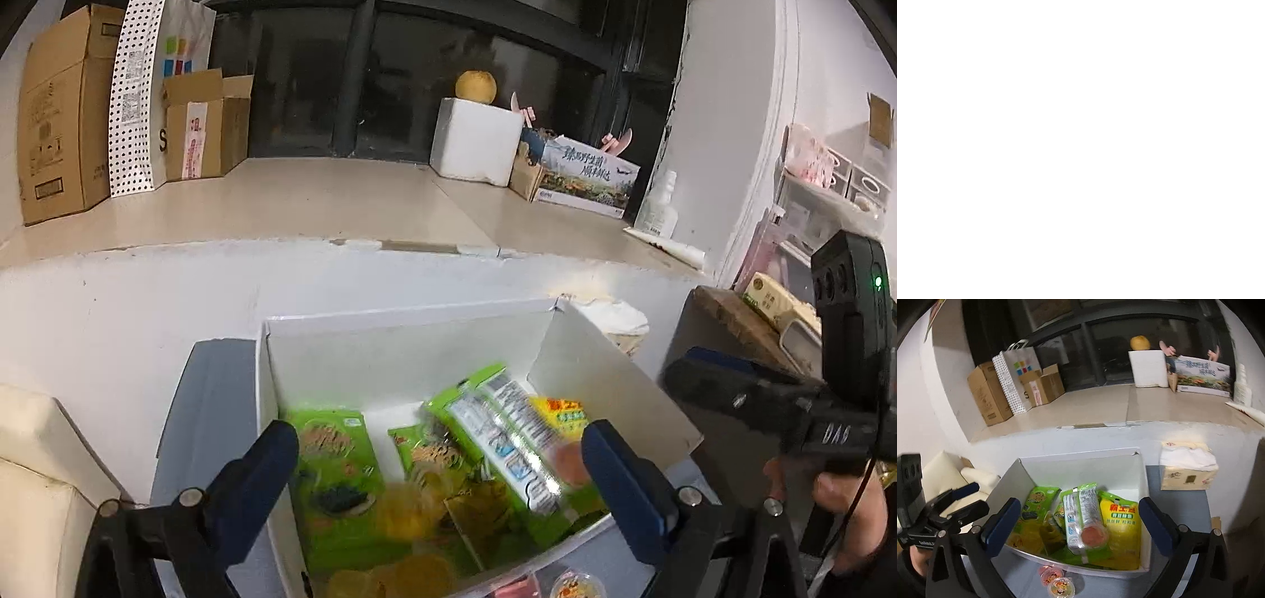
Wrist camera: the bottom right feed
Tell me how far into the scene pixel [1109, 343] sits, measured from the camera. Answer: Around 58.9 centimetres.
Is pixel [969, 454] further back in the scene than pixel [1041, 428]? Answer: yes
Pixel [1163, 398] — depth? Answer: Around 39.2 centimetres.
